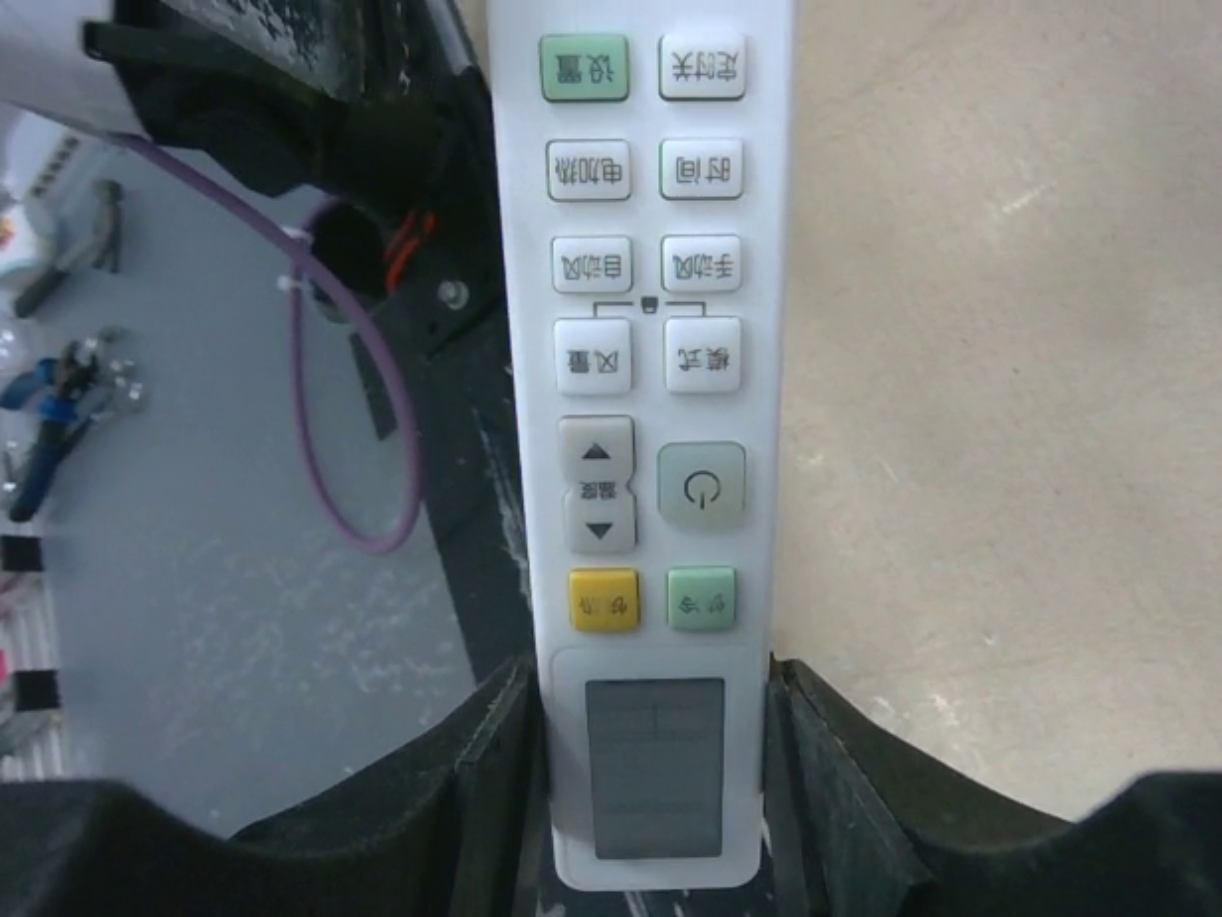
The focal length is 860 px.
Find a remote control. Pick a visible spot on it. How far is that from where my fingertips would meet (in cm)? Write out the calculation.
Where the fingertips would meet: pixel (659, 641), depth ≈ 14.8 cm
Remote control: pixel (639, 88), depth ≈ 9.7 cm
Forward = object depth - fingertip depth = 9.7 - 14.8 = -5.1 cm
Right of the fingertips ≈ -0.2 cm
Down from the fingertips ≈ -7.1 cm
Distance = sqrt(forward^2 + right^2 + down^2) = sqrt((-5.1)^2 + (-0.2)^2 + (-7.1)^2) = 8.7 cm
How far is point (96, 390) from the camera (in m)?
0.602
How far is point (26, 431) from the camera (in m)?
0.663
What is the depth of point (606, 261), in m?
0.103
